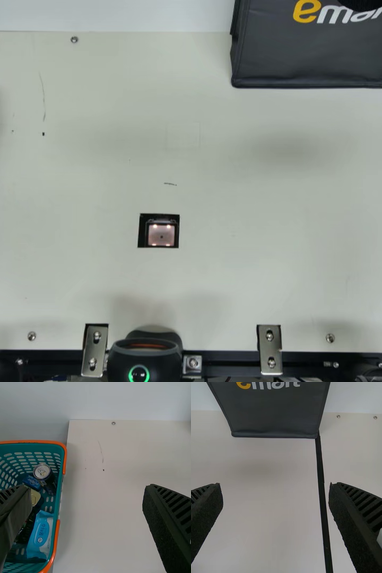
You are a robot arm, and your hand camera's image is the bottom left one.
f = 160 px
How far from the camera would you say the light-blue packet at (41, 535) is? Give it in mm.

495 mm

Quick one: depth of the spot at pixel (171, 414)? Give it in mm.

576 mm

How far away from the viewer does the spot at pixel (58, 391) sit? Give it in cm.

50.1 cm

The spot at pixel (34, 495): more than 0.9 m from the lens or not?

No

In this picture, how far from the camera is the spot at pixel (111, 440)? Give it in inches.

22.0 in

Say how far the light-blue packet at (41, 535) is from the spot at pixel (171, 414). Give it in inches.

24.8 in

